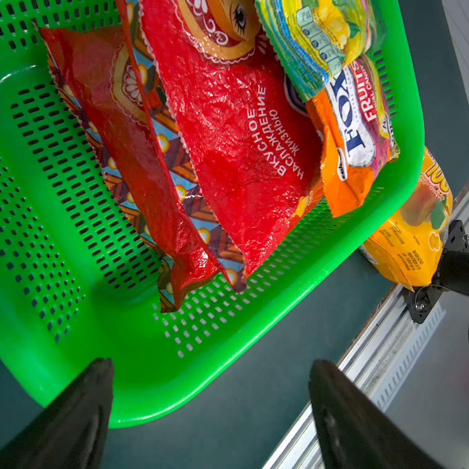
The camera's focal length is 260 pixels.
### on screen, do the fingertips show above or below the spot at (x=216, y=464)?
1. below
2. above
2. above

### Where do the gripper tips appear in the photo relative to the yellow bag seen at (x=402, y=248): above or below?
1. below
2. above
1. below

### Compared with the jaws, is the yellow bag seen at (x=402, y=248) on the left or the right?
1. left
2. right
2. right

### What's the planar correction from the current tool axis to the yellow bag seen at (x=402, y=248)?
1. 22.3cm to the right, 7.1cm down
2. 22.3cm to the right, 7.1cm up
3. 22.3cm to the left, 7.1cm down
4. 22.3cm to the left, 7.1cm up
1. 22.3cm to the right, 7.1cm down

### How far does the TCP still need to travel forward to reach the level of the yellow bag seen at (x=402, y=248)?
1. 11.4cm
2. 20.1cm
2. 20.1cm

